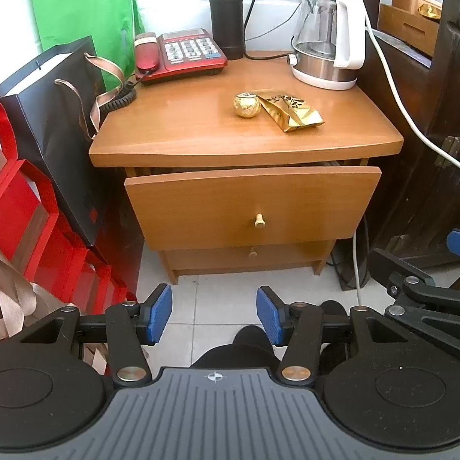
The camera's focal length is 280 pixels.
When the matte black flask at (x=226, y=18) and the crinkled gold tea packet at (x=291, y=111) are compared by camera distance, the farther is the matte black flask.
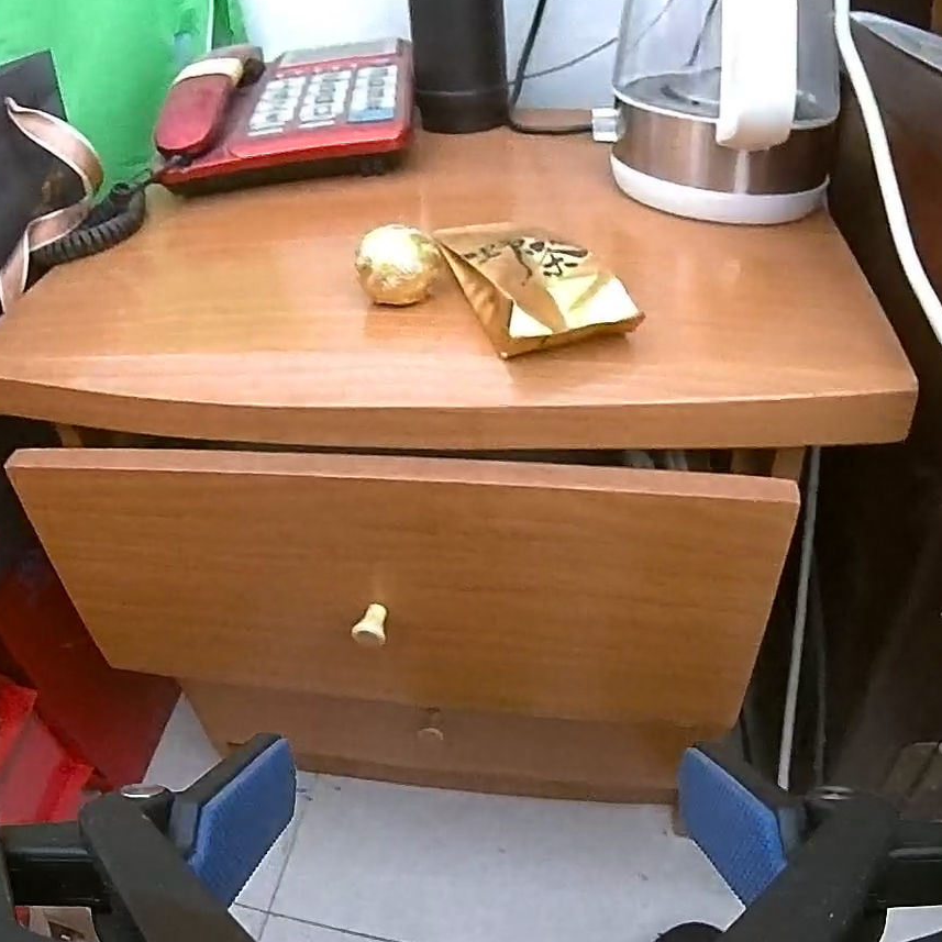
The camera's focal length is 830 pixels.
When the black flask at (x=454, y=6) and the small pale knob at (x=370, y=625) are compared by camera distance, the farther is the black flask.
